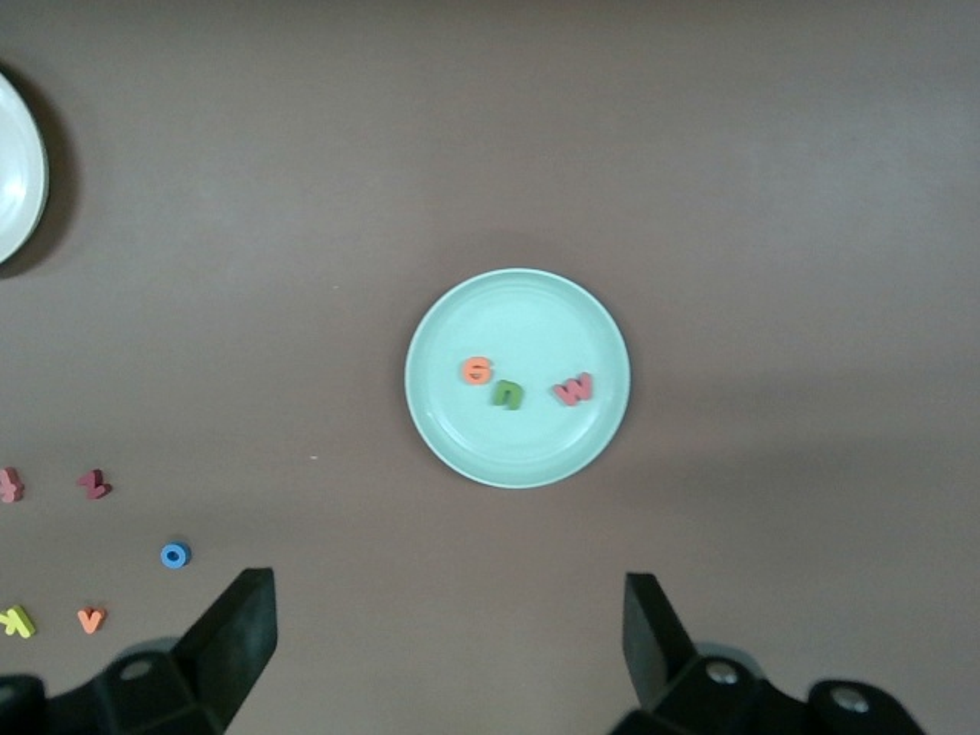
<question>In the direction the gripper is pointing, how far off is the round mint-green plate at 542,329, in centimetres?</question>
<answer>38.3 centimetres.</answer>
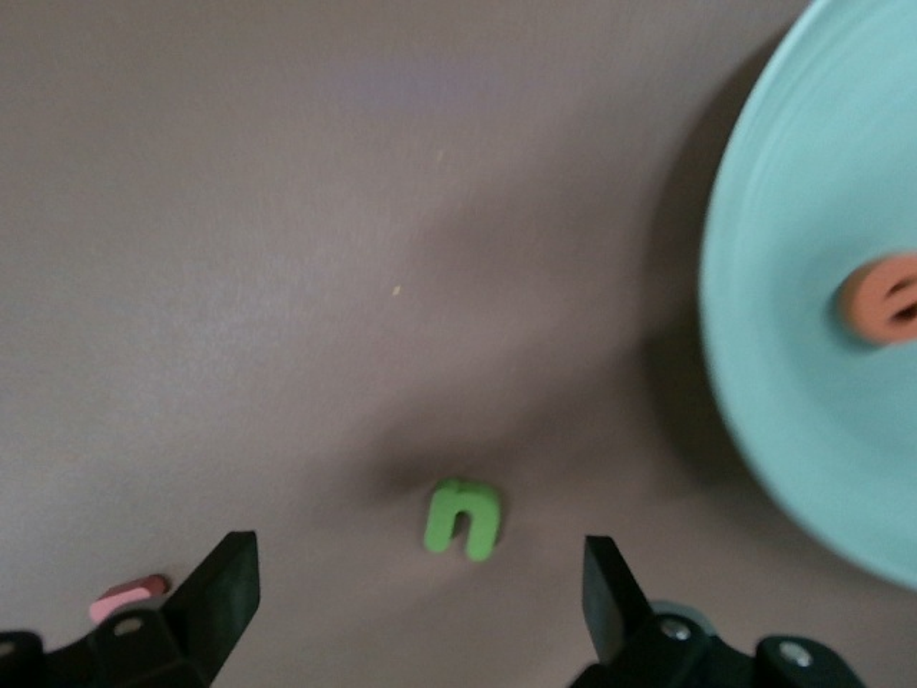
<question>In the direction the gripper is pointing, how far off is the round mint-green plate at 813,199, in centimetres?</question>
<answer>0.9 centimetres.</answer>
